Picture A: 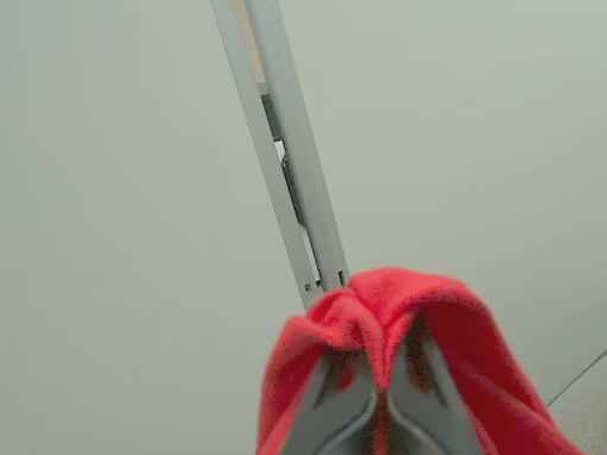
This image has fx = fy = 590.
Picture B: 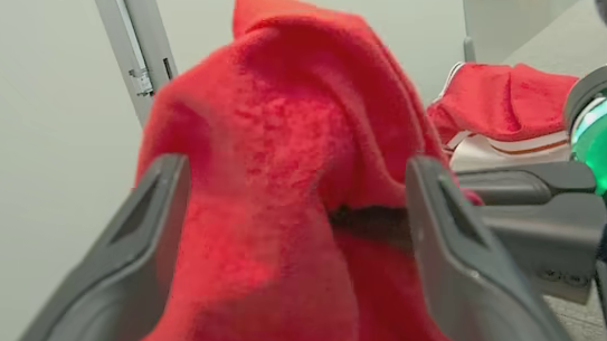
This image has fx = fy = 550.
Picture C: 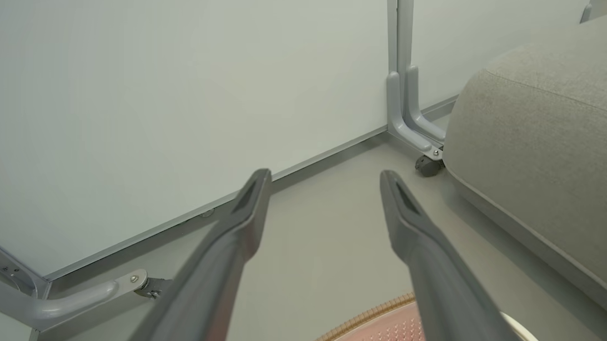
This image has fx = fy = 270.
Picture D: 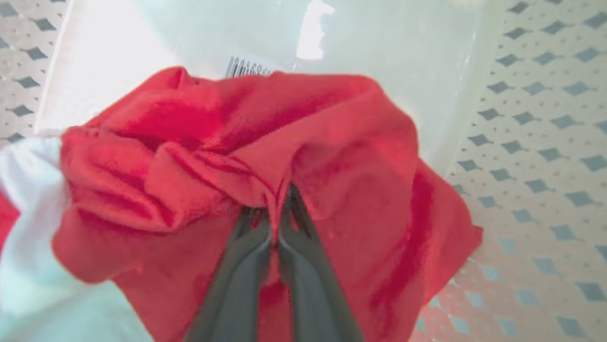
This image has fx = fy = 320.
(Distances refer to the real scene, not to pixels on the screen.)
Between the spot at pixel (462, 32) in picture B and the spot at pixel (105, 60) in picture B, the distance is 1.023 m.
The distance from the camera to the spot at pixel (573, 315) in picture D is 0.114 m.
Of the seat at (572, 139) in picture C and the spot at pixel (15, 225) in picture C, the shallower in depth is the seat at (572, 139) in picture C.
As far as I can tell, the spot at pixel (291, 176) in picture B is 0.119 m from the camera.
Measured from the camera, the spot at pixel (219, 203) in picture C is 0.702 m away.
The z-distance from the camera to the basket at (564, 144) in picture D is 0.136 m.
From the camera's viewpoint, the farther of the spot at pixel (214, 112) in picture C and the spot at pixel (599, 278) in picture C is the spot at pixel (214, 112) in picture C.
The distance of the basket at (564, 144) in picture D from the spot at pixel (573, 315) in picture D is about 0.064 m.
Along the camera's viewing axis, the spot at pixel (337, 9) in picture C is 0.574 m out.
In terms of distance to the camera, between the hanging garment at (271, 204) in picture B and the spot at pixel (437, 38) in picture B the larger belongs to the spot at pixel (437, 38) in picture B.
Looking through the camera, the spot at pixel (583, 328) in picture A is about 1.140 m away.
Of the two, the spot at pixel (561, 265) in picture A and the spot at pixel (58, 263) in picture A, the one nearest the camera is the spot at pixel (58, 263) in picture A.
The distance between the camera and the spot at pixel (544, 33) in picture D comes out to 0.152 m.
